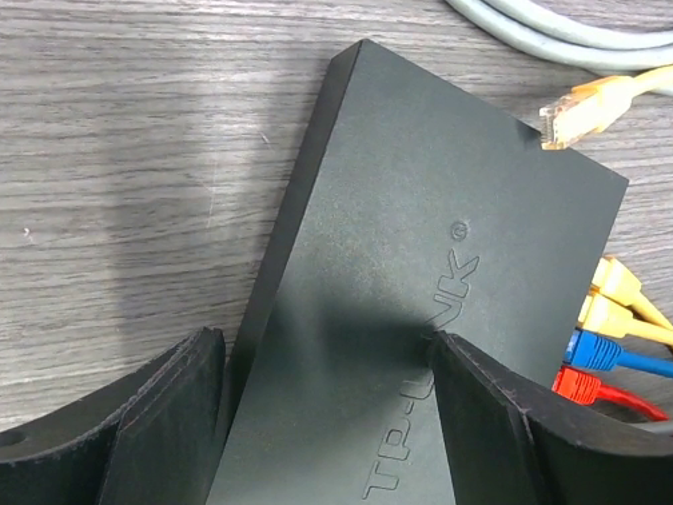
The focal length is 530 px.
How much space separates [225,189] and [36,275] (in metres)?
0.054

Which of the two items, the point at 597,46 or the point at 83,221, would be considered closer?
the point at 83,221

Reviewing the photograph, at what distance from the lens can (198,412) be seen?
4.80 inches

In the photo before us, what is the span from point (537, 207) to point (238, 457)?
0.358 feet

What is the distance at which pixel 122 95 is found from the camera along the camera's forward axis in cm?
13.7

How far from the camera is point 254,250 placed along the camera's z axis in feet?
0.505

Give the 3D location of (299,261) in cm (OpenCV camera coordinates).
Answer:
(-0.9, 0.2, 13.2)

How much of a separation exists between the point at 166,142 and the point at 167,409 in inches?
2.94

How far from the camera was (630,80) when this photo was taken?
0.160 meters

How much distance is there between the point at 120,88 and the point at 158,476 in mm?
96

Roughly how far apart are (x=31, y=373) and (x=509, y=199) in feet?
0.458

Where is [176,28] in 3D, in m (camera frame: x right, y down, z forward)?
(-0.042, -0.058, 0.140)

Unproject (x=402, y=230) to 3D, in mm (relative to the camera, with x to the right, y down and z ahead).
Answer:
(18, -6, 141)

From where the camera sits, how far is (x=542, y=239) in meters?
0.156

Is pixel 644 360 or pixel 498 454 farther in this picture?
pixel 644 360

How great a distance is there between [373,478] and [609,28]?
17.3 centimetres

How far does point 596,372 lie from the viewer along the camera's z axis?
20.6cm

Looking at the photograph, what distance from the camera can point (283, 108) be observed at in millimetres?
152

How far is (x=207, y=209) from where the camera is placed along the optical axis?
0.485 ft

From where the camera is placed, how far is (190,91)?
143 millimetres

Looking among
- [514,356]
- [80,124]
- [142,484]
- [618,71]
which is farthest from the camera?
[618,71]

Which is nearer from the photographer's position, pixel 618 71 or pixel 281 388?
pixel 281 388

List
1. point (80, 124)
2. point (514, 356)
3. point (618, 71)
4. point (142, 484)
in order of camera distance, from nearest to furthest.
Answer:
1. point (142, 484)
2. point (80, 124)
3. point (514, 356)
4. point (618, 71)
